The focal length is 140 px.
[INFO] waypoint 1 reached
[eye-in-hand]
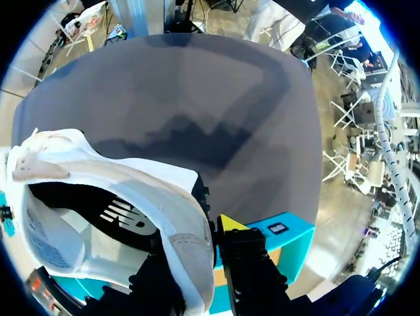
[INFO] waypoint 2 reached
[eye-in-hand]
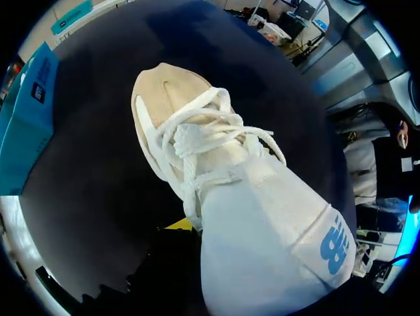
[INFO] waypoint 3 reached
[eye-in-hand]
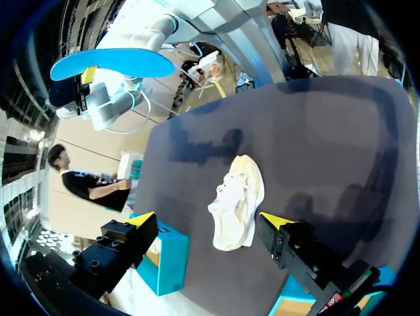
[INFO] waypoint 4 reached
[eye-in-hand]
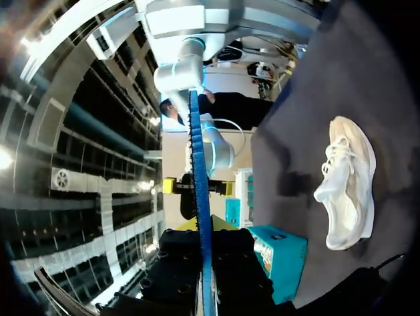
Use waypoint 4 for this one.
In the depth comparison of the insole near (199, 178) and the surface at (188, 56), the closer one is the insole near (199, 178).
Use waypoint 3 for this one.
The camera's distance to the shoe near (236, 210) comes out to 13 in.
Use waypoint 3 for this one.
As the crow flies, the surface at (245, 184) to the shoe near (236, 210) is 3 in.
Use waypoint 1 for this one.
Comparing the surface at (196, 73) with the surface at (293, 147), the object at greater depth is the surface at (293, 147).
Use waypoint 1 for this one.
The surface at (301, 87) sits 17 in from the camera.
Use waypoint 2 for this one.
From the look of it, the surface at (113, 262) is 6 in from the camera.
